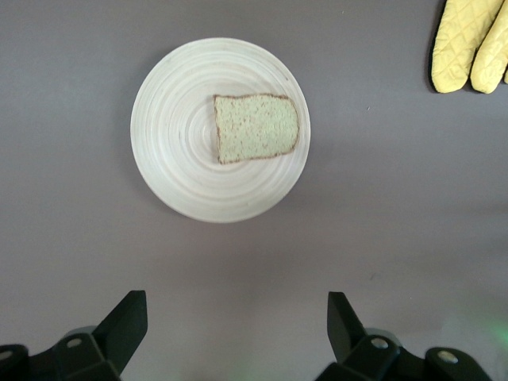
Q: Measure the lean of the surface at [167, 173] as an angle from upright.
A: Approx. 67°
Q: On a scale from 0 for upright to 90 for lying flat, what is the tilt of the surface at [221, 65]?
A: Approx. 67°
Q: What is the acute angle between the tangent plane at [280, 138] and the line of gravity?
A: Approx. 78°
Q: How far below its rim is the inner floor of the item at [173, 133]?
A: Approx. 0.04 m
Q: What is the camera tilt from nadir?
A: Approx. 19°
